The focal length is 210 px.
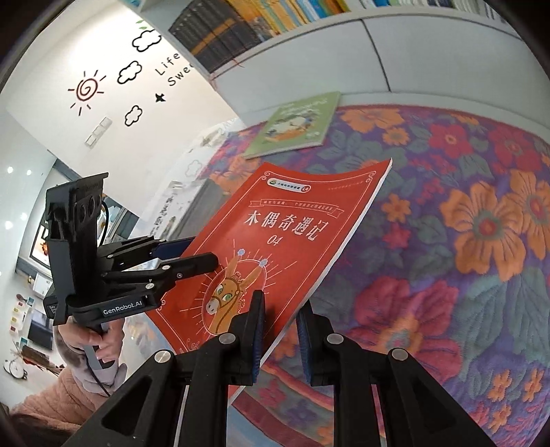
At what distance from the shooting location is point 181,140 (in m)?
1.420

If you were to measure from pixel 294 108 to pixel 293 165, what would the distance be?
0.650 feet

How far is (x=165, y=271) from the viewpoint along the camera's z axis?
147 millimetres

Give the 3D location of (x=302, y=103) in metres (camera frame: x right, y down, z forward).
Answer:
(0.055, -0.296, 0.382)

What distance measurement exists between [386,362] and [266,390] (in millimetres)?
136

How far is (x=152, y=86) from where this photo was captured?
1.092 meters

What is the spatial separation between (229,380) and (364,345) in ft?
0.368

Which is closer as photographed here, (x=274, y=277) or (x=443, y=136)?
(x=274, y=277)

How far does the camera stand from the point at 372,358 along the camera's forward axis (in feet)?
0.222

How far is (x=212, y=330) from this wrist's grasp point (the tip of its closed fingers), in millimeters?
61

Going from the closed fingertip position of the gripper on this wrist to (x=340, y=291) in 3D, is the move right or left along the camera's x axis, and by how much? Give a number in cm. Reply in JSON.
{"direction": "right", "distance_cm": 5.2}

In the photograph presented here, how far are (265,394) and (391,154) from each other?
0.279 meters

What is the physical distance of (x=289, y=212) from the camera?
165 mm

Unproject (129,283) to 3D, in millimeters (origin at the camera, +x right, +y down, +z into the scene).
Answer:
(-111, 31, 130)

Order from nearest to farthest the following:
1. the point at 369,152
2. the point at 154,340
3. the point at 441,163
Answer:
the point at 441,163, the point at 369,152, the point at 154,340

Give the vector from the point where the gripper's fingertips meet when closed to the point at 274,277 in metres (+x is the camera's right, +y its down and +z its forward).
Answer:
(-0.002, -0.014, 0.006)

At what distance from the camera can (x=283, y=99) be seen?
0.478 metres

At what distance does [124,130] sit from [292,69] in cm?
139.5

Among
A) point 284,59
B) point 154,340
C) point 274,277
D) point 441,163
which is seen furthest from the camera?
point 284,59

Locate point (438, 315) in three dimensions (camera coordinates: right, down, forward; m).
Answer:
(0.117, 0.053, 0.114)

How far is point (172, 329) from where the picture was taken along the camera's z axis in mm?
167

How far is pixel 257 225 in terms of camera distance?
0.178 m

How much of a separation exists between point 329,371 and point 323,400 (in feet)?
0.331

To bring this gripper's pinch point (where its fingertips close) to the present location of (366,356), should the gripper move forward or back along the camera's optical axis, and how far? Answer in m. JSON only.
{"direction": "back", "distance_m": 0.060}

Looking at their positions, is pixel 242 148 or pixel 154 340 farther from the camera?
pixel 242 148

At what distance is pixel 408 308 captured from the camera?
0.427ft

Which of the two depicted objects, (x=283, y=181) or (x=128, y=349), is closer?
(x=283, y=181)
